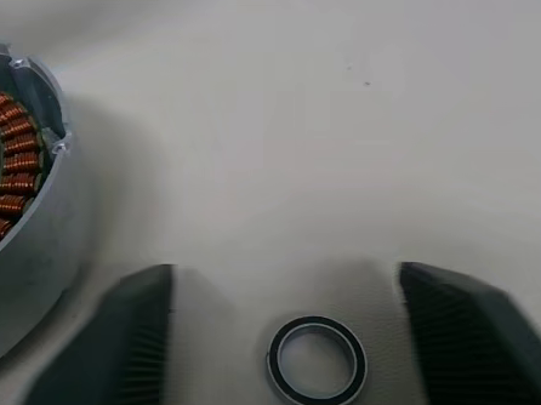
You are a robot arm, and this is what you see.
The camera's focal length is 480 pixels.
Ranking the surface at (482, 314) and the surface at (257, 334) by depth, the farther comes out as the surface at (257, 334).
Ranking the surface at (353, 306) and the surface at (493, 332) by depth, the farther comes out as the surface at (353, 306).
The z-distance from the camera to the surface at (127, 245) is 113 millimeters.
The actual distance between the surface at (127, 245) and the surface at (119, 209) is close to 11 millimeters.
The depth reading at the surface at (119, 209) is 120 millimeters.
